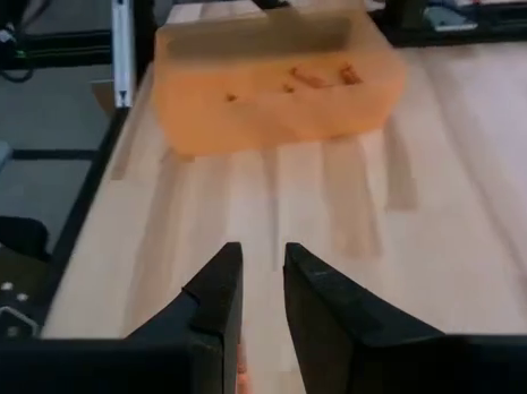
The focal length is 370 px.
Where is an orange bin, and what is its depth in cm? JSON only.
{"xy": [270, 78], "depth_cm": 48.0}
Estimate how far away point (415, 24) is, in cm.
48.5
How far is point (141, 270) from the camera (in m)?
0.318
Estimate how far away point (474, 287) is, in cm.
28.0
